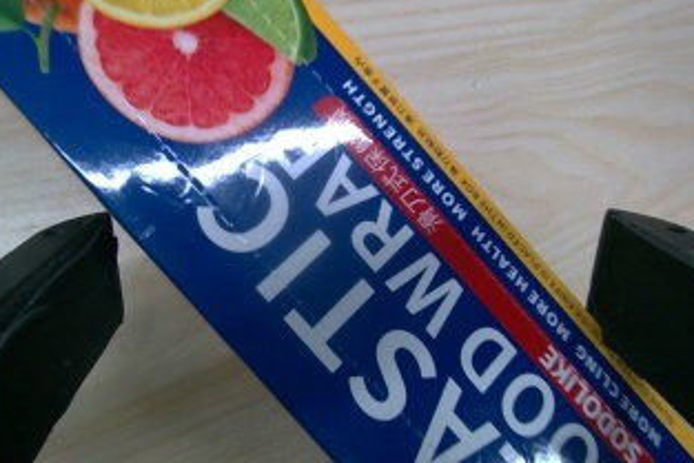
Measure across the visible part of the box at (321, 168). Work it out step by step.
Real size ~ 4.8 cm
Endpoints: (183, 292), (402, 97)
Size in pixels = sqrt((402 - 183)**2 + (292 - 97)**2) = 293 px
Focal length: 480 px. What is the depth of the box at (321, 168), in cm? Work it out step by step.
Depth = focal length * real size / size in pixels = 480 * 4.8 / 293 = 7.9 cm
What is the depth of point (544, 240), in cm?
15.1
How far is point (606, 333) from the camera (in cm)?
8.0
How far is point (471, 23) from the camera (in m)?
0.16
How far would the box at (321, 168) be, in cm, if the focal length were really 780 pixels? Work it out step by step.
Depth = focal length * real size / size in pixels = 780 * 4.8 / 293 = 12.8 cm
